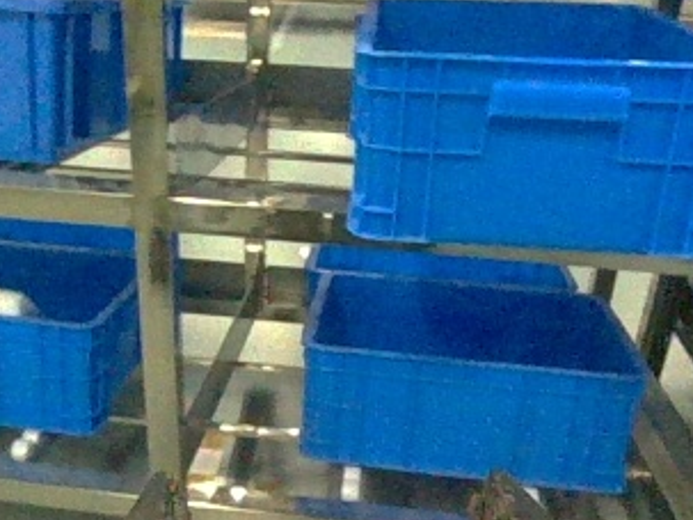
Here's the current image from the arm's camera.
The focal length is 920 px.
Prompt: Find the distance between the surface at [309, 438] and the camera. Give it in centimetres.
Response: 119.7 centimetres

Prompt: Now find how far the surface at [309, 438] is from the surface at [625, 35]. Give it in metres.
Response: 0.620 metres

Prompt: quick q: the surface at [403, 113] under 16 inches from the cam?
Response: Nope

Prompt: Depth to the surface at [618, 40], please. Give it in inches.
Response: 43.8 inches

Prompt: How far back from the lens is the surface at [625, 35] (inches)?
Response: 43.7 inches

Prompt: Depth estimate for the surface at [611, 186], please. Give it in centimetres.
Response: 78.2 centimetres

